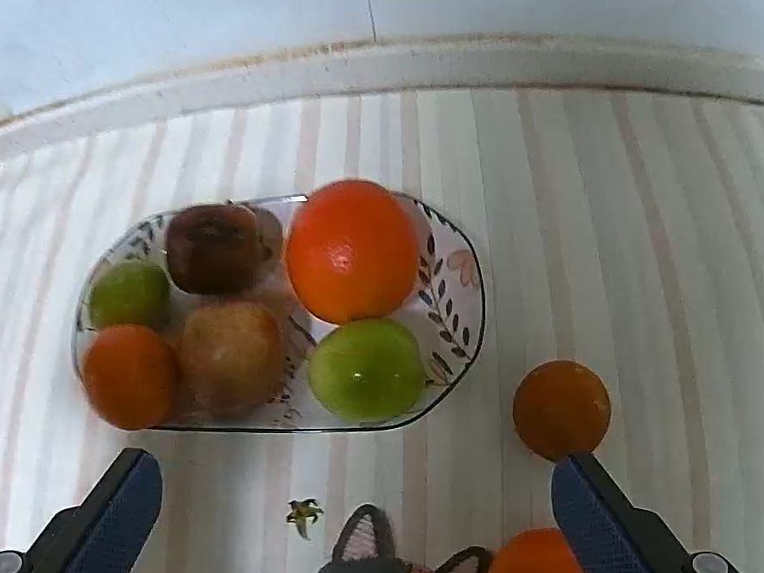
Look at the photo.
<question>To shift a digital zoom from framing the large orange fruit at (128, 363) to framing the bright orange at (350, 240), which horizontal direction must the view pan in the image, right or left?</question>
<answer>right</answer>
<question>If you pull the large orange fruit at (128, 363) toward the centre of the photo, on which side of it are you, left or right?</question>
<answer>right</answer>
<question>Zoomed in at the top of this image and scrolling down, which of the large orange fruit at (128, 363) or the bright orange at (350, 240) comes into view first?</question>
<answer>the bright orange</answer>
